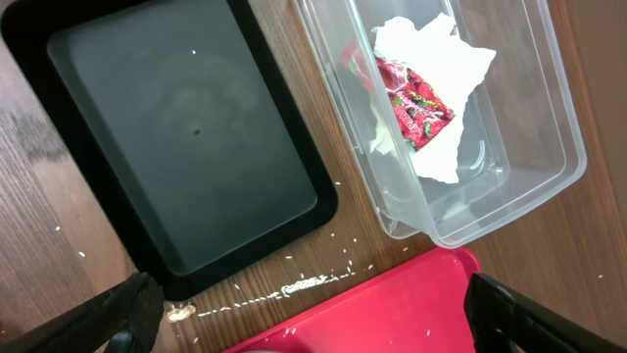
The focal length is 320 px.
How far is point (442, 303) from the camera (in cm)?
38.9
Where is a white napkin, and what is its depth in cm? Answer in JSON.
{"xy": [452, 64], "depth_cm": 33.8}
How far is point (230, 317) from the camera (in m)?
0.326
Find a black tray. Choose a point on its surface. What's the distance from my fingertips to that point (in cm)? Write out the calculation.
Where the fingertips would meet: pixel (310, 290), depth ≈ 9.5 cm
Black tray: pixel (144, 69), depth ≈ 29.6 cm
Forward = object depth − fingertip depth = 29.6 − 9.5 = 20.1 cm
Right of the fingertips ≈ -15.8 cm
Down from the fingertips ≈ -13.5 cm
Total distance = √(forward² + right² + down²) = √(20.1² + (-15.8)² + (-13.5)²) = 28.9 cm
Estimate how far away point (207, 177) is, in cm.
31.5
